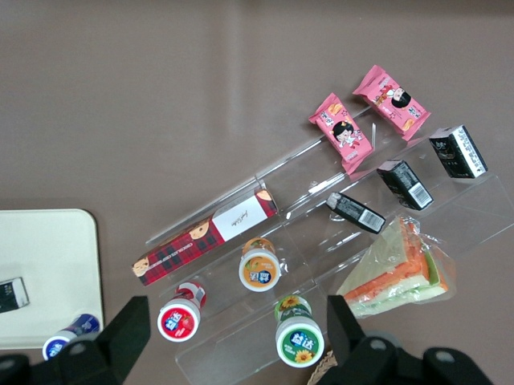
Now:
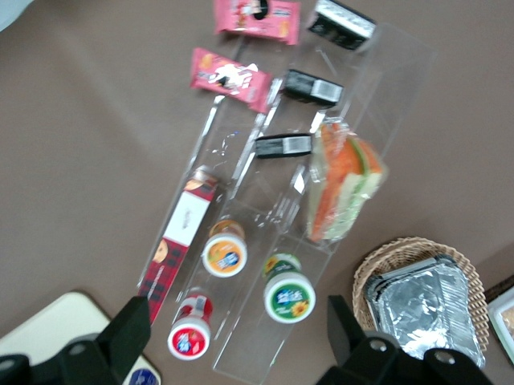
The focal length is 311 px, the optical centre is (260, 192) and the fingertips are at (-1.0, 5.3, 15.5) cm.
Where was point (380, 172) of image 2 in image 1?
[446, 290]
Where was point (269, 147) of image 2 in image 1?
[349, 208]
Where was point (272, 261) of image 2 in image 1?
[293, 300]
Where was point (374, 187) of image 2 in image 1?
[432, 297]
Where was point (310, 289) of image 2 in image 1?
[322, 346]
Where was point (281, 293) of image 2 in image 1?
[298, 334]
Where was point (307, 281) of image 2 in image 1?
[322, 338]
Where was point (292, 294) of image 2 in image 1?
[305, 341]
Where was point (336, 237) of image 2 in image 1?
[359, 313]
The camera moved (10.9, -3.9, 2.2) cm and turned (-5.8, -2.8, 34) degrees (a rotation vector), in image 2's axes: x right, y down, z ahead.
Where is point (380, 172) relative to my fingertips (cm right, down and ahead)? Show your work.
In image 1: (446, 290)
Lens distortion: small
Without the rotation = (446, 290) rotated by (5.8, 2.8, -34) degrees = (480, 134)
Parallax in x = 480 - 380 = 100 px
Pixels from centre = 480 - 260 = 220 px
Depth = (focal length * move right - pixels from centre * move ahead) / parallax = (311 * 10.9 - 220 * 2.2) / 100 = (3389.9 - 484) / 100 = 2905.9 / 100 = 29.1 cm
Right of the camera = (x - centre x) * depth / focal length = (380 - 260) * 29.1 / 311 = 11.2 cm
Down from the camera = (y - centre y) * depth / focal length = (172 - 192) * 29.1 / 311 = -1.9 cm
From the fingertips = (right, down, depth) - fingertips = (11.2, -1.9, 29.1) - (-1.0, 5.3, 15.5) = (12.2, -7.2, 13.6) cm
Between the fingers? no
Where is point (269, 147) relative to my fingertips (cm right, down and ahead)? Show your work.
In image 1: (349, 208)
Lens distortion: small
Without the rotation = (349, 208) rotated by (5.8, 2.8, -34) degrees = (350, 120)
Parallax in x = 350 - 269 = 81 px
Pixels from centre = 350 - 260 = 90 px
Depth = (focal length * move right - pixels from centre * move ahead) / parallax = (311 * 10.9 - 90 * 2.2) / 81 = (3389.9 - 198) / 81 = 3191.9 / 81 = 39.4 cm
Right of the camera = (x - centre x) * depth / focal length = (269 - 260) * 39.4 / 311 = 1.1 cm
Down from the camera = (y - centre y) * depth / focal length = (147 - 192) * 39.4 / 311 = -5.7 cm
From the fingertips = (right, down, depth) - fingertips = (1.1, -5.7, 39.4) - (-1.0, 5.3, 15.5) = (2.1, -11.0, 23.9) cm
Between the fingers? no
